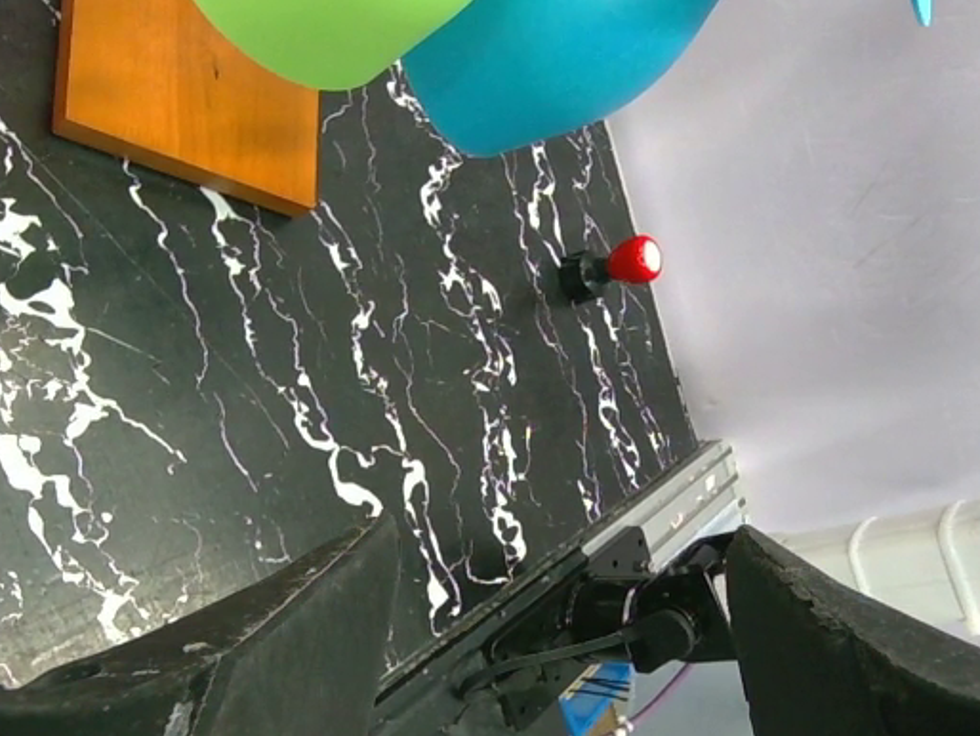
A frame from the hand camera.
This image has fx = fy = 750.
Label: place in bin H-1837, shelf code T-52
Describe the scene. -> A black marble-patterned surface with white veins holds a wooden piece and a small red-tipped object on a black base. Smooth green and blue objects reach in from the top edge. Dark gripper fingers, a metal rail and black machinery are at the bottom, with a pale surface on the right.
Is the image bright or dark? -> Bright
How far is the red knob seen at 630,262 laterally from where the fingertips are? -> Right 46 mm
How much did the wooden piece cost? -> Can't tell from the photo.
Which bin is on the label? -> H-1837
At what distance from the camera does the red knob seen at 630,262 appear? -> 567 mm
